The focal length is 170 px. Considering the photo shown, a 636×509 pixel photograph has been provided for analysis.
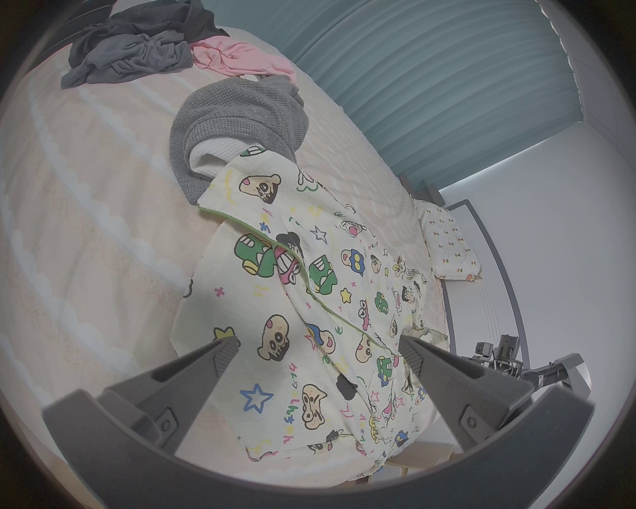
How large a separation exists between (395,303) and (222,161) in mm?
403

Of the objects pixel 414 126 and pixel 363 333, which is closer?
pixel 363 333

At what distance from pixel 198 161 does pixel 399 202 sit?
0.904m

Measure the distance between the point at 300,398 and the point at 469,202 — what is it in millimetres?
1773

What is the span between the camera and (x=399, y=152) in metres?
1.276

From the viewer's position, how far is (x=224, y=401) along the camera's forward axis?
9.9 centimetres

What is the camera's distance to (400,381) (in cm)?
28.3

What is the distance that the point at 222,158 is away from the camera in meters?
0.134

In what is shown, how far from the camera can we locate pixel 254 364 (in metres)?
0.126

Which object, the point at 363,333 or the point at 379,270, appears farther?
the point at 379,270

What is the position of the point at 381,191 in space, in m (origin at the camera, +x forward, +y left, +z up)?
(0.630, -0.251, 0.251)

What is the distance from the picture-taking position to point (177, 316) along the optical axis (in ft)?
0.336

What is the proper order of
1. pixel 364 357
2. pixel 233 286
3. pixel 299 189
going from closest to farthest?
pixel 233 286 < pixel 299 189 < pixel 364 357

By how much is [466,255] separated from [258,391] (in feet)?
4.206

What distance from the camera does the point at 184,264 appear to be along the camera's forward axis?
0.399 ft

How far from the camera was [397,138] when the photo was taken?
3.852ft

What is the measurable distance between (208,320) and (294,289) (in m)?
0.087

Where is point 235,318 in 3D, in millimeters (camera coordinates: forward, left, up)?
(132, 70, -55)

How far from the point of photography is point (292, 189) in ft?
0.631

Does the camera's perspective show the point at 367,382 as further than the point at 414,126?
No

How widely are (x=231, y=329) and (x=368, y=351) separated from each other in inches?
8.22

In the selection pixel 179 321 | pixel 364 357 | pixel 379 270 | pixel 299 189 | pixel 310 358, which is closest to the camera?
pixel 179 321

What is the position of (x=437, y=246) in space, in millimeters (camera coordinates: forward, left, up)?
(933, -746, 54)
